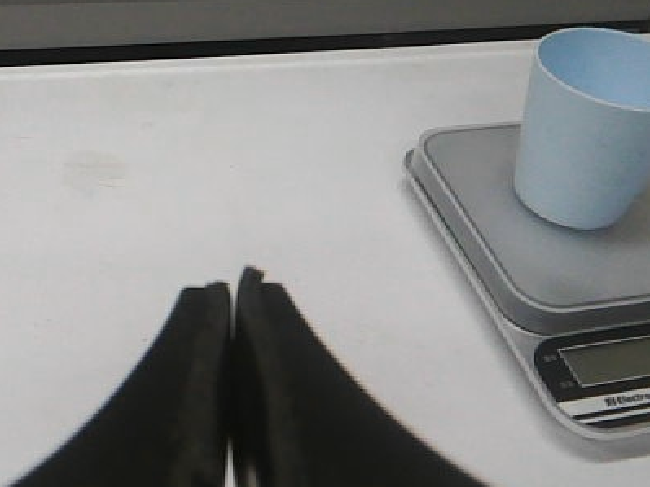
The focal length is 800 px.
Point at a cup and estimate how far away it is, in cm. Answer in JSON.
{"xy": [601, 132], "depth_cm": 36.7}
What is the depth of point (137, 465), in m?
0.071
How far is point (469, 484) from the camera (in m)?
0.067
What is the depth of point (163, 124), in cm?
53.7
